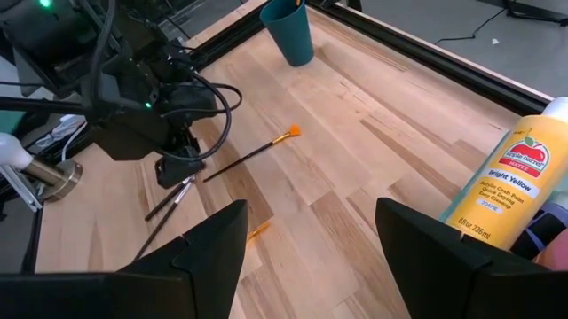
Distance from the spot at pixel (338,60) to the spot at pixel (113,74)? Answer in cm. 37.6
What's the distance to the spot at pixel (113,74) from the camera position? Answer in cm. 27.3
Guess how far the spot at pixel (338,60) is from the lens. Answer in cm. 52.7
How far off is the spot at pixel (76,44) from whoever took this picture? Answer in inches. 10.2
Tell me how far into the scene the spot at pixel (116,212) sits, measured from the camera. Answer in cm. 50.3
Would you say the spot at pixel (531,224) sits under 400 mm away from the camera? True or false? true
